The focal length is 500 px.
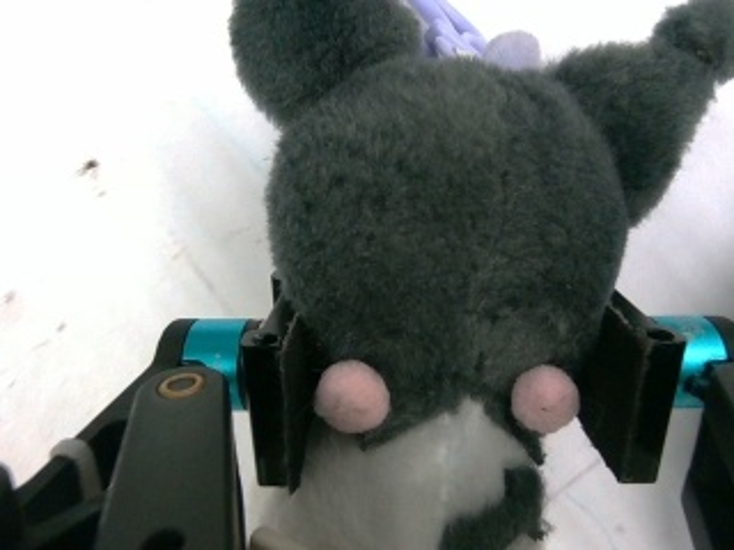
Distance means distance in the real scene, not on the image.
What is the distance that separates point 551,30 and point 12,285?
183 mm

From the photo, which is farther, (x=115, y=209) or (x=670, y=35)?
(x=115, y=209)

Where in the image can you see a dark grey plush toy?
(450, 218)

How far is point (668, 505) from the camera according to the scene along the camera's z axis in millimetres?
131

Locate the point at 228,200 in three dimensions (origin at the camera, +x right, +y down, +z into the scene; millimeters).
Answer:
(-42, -23, 152)

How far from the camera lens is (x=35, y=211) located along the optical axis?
16.3cm

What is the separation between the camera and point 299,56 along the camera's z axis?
0.218 ft

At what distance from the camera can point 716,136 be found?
0.428 ft

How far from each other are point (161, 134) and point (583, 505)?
0.165 metres

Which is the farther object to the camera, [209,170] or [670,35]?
[209,170]

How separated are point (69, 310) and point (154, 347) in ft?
0.102

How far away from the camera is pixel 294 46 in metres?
0.066

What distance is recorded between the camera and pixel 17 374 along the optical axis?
16.3cm

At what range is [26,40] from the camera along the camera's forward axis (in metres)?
0.164

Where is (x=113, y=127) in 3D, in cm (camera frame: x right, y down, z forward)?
(-8.0, -4.7, 15.9)

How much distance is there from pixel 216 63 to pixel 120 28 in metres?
0.035

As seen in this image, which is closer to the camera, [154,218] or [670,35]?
[670,35]

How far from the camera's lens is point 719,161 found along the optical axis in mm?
130
